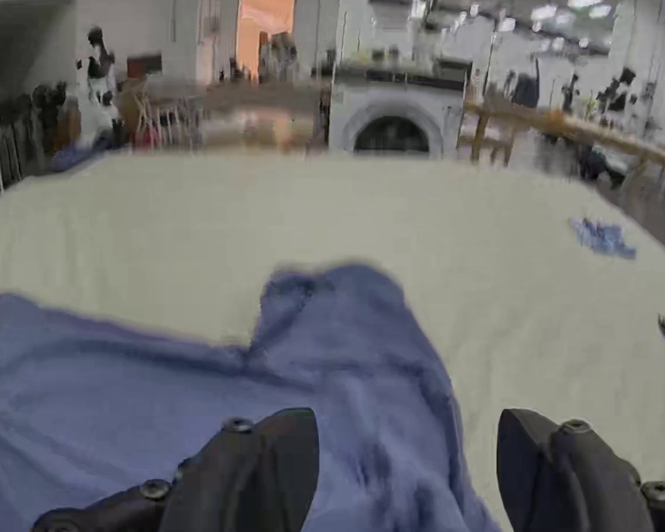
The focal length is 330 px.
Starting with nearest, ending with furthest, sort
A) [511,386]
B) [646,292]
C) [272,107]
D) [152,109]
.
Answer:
[511,386] → [646,292] → [272,107] → [152,109]

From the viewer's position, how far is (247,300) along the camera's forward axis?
403mm

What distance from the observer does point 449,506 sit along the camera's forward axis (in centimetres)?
18.1

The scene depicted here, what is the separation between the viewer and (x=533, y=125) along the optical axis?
1.279 m

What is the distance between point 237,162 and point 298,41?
5939 mm

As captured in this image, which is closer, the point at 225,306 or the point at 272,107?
the point at 225,306

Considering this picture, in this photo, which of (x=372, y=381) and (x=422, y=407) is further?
(x=372, y=381)

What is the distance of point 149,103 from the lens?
4.038m

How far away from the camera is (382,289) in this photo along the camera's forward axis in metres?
0.383

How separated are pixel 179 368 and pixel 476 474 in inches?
11.68

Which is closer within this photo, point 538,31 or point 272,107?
point 272,107

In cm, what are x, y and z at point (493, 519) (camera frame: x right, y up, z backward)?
(10.8, -19.1, -17.8)

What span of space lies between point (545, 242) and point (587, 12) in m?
8.540

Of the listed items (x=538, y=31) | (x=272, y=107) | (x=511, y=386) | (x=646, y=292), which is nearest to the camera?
(x=511, y=386)

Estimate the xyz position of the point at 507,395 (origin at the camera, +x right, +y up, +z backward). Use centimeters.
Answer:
(16.2, -12.7, -27.2)

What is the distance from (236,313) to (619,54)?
7.393 meters

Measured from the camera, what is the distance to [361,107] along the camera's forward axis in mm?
1375

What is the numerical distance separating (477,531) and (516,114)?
160.5cm

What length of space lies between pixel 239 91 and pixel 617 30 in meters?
7.053

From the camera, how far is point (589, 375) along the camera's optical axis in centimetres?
27.1

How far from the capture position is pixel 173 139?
13.604 ft

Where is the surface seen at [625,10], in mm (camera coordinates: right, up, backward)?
(5053, 4945, -3166)

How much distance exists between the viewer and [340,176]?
0.797 m
